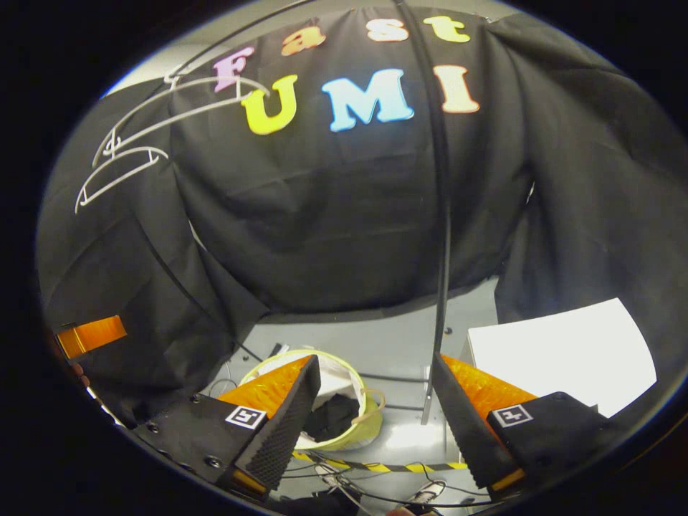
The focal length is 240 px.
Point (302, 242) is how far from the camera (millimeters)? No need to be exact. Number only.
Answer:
1052
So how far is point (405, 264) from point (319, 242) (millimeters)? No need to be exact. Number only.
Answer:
417
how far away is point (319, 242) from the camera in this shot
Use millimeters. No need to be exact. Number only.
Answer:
1041
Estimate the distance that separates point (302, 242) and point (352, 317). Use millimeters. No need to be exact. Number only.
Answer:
544
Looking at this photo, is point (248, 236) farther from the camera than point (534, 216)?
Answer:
yep
